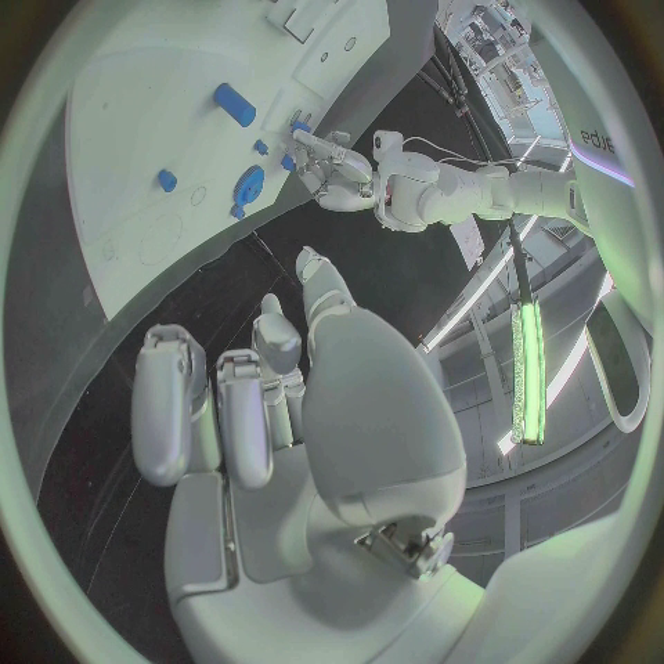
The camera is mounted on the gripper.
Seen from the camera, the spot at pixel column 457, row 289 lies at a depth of 103 centimetres.
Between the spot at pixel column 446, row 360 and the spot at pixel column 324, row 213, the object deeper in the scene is the spot at pixel column 446, row 360.
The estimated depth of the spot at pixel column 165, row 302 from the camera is 58 centimetres.
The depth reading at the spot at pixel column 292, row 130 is 22 centimetres.
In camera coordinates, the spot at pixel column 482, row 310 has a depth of 239 centimetres.
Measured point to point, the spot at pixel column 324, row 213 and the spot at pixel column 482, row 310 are 295 centimetres apart.
